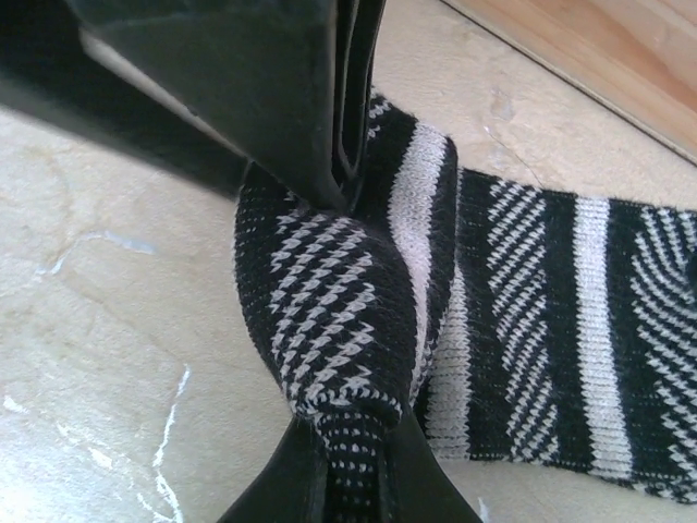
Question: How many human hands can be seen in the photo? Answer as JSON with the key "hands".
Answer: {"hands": 0}

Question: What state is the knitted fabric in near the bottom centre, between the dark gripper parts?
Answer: Pinched and bunched up

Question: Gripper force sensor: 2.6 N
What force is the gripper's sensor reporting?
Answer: The gripper's sensor is reporting a force of 2.6 N.

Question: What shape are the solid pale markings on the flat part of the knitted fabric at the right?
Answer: They are long, narrow bands.

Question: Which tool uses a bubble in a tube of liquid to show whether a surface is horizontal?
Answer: A spirit level uses a bubble in liquid to show this.

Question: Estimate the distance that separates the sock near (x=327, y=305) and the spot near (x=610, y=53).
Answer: around 0.146 m

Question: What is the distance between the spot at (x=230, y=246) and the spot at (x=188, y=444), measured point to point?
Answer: around 0.052 m

